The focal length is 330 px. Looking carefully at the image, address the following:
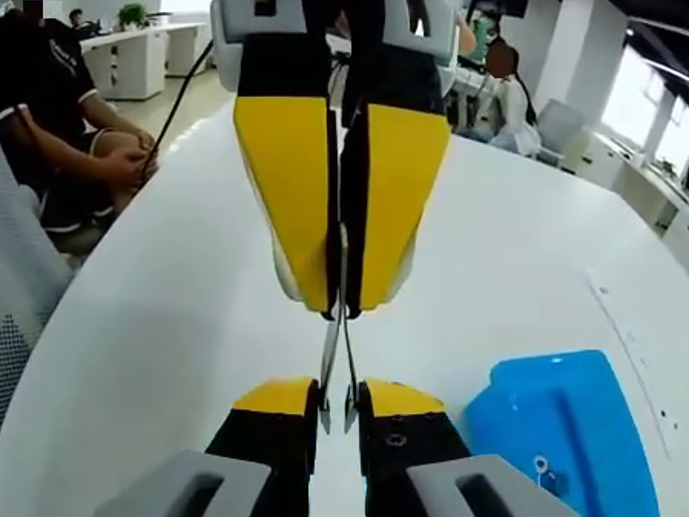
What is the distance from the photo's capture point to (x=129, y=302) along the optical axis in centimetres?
20.4

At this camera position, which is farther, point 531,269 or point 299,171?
point 531,269

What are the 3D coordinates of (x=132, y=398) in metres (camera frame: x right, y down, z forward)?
(-0.129, 0.089, 0.155)

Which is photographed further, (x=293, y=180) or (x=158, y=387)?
(x=158, y=387)

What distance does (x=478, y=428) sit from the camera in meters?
0.175

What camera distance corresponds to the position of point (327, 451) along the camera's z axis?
0.541ft

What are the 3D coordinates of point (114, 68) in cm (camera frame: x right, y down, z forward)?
(-231.5, -184.7, 221.1)

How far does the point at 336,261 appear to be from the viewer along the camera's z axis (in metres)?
0.074

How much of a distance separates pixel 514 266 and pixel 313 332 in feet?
0.814

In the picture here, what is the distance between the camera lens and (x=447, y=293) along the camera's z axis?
28.5cm

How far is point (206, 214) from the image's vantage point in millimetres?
299

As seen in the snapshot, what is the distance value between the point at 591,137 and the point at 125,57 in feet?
15.767

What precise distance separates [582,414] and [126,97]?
3707mm

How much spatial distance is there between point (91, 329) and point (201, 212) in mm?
161

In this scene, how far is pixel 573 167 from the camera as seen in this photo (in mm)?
2838

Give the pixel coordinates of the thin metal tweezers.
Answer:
[332, 356]

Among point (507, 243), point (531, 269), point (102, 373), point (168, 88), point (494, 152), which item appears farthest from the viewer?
point (168, 88)

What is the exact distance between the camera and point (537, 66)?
10.694ft
